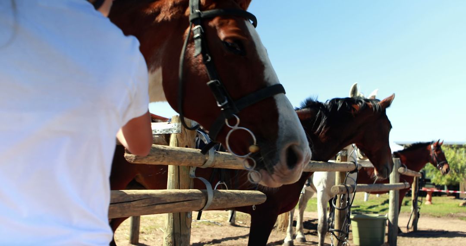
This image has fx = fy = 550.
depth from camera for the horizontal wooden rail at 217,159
3.24m
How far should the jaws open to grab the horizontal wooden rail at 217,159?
0.08m
